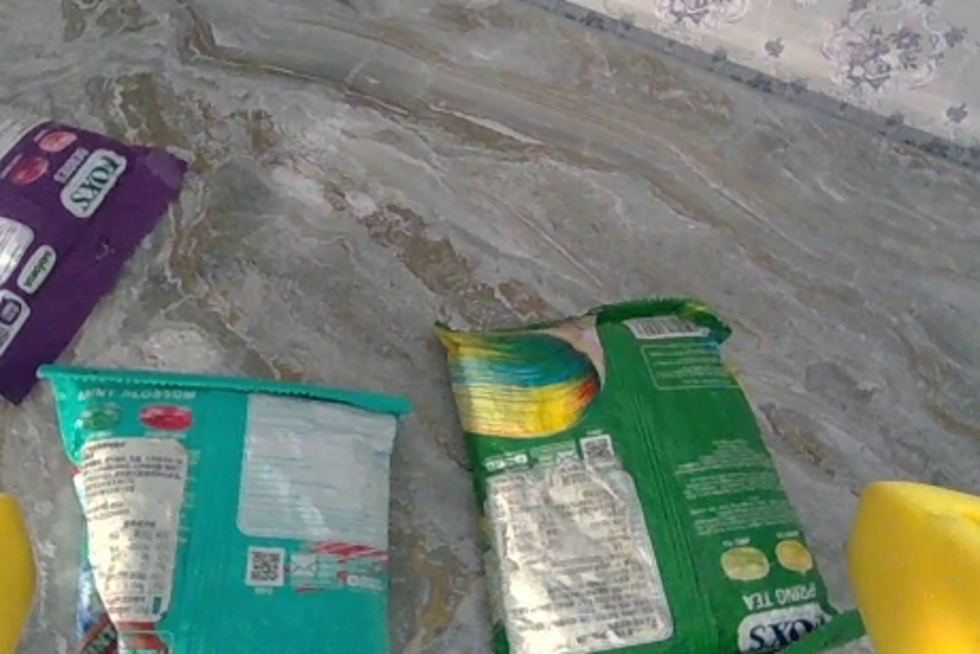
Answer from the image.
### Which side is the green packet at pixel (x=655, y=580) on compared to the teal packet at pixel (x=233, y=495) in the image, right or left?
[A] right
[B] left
A

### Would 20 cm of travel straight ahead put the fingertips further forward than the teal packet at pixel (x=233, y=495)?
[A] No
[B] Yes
B

